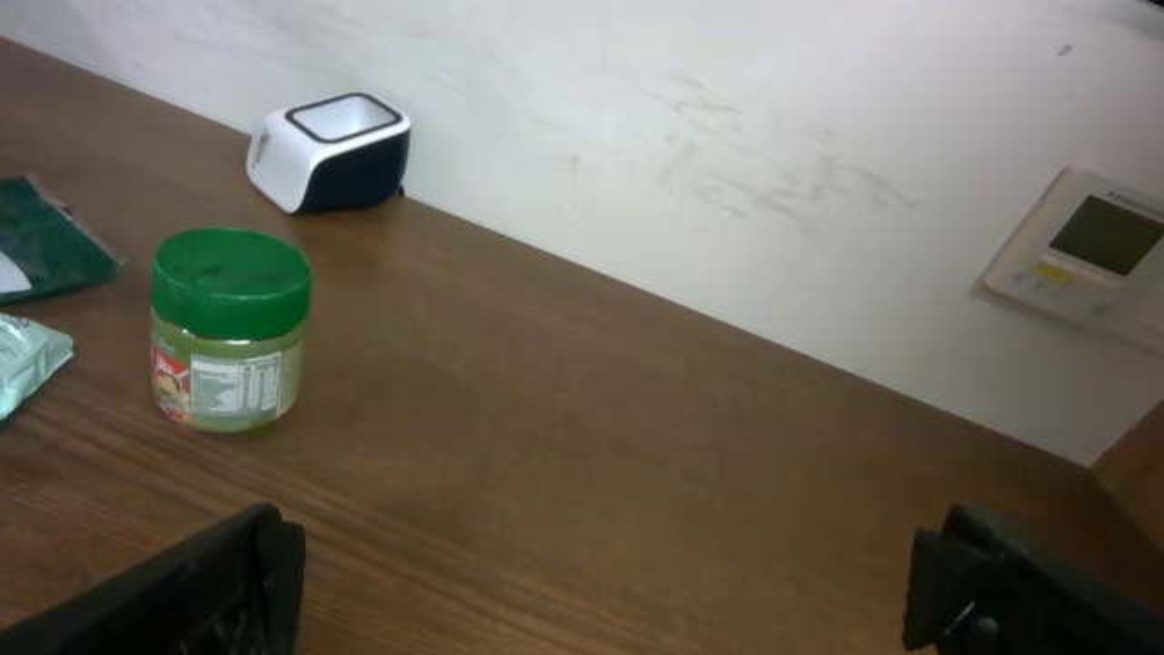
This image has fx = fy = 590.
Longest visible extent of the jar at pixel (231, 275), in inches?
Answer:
3.9 in
